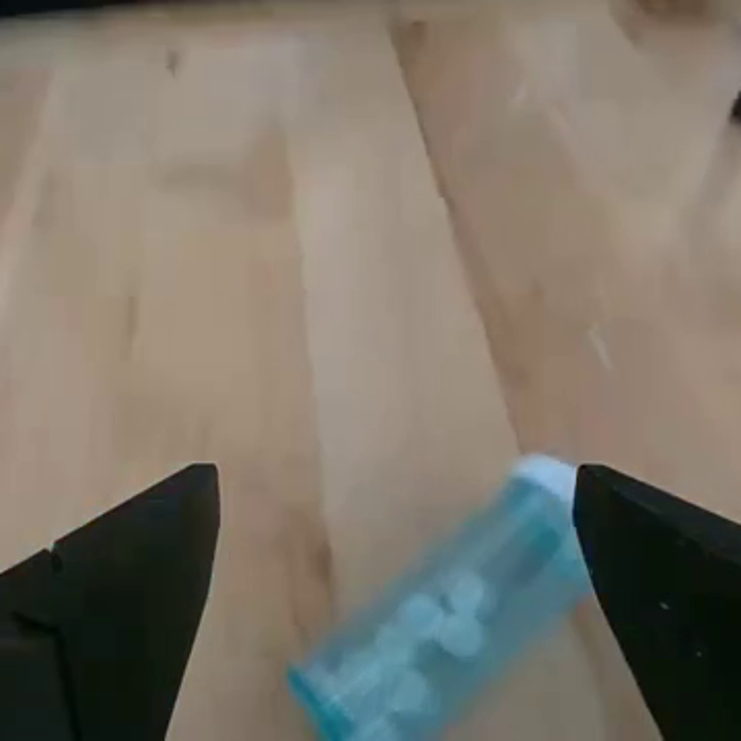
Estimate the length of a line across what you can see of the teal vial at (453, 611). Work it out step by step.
Actual span ≈ 2.4 cm
Endpoints: (416, 570), (503, 666)
Span in pixels = √((503 - 416)² + (666 - 570)²) = 130 px
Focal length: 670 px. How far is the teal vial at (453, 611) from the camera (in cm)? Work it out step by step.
Distance from the camera = focal length × actual span / span in pixels = 670 × 2.4 / 130 = 12.4 cm
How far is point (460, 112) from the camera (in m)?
0.237
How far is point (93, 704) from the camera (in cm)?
6.5
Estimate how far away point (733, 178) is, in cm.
20.6
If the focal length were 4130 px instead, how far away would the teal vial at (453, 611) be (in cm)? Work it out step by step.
Distance from the camera = focal length × actual span / span in pixels = 4130 × 2.4 / 130 = 76.2 cm
